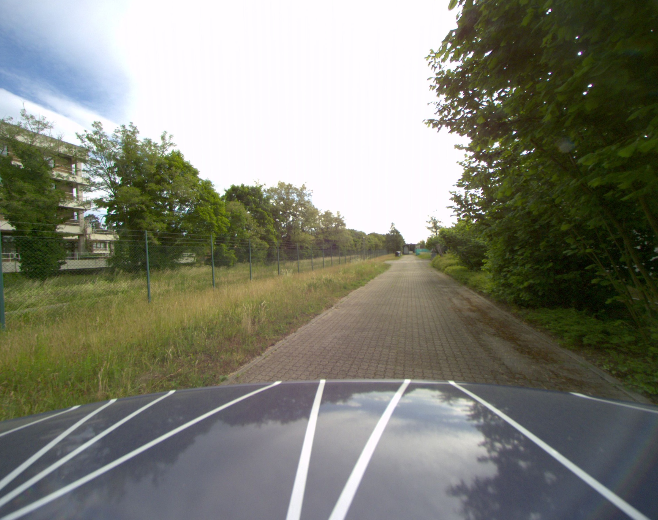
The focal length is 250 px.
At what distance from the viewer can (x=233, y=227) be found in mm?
28018

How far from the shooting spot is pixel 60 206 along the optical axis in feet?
50.7

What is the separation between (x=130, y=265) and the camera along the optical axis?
19.8 meters

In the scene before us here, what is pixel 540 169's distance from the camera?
10.6 ft

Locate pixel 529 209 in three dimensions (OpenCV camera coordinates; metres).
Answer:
(3.07, -0.78, 3.92)

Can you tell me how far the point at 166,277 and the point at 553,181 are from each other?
1946 centimetres

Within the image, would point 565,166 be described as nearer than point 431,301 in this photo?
Yes

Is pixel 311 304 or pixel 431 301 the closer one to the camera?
pixel 311 304

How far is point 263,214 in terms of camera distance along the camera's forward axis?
114 feet

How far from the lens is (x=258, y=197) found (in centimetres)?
3630

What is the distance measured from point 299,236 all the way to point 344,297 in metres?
33.9

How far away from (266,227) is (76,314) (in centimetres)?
3132

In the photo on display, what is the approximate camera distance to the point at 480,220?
24.9 feet

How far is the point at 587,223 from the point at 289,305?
6.13 m

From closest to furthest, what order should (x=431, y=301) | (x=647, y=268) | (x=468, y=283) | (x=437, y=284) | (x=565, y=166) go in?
(x=647, y=268)
(x=565, y=166)
(x=431, y=301)
(x=468, y=283)
(x=437, y=284)

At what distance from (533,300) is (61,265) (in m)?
25.7

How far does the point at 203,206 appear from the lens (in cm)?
2167

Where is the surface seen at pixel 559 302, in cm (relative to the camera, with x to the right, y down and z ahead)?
(471, 87, 527)

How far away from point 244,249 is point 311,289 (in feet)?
75.9

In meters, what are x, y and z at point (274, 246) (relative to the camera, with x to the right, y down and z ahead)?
(-8.43, -2.00, 37.85)

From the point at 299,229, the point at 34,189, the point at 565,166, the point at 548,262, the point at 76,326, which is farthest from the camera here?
the point at 299,229

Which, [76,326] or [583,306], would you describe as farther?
[76,326]

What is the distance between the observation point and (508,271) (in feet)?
19.4
